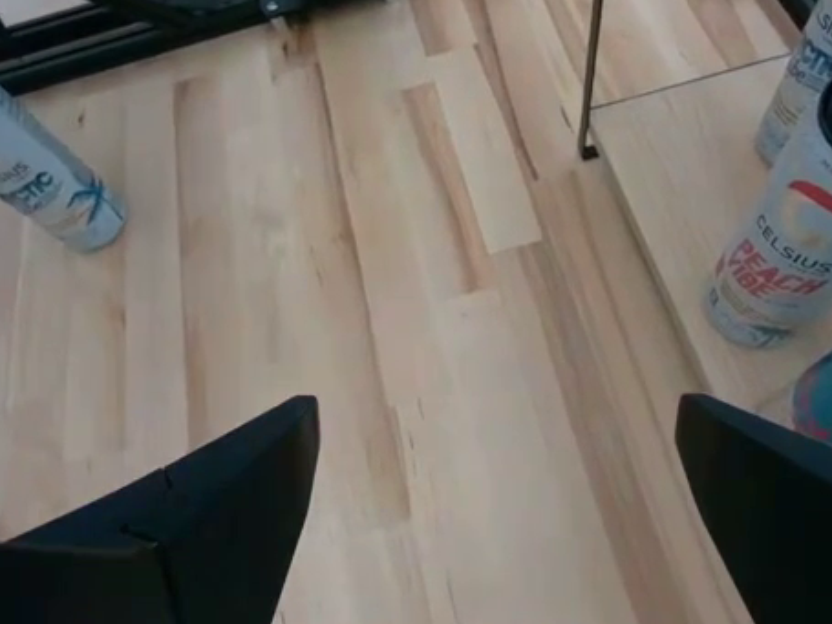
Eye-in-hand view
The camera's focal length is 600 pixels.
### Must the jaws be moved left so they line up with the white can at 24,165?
yes

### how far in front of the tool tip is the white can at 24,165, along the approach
0.31 meters from the fingertips.

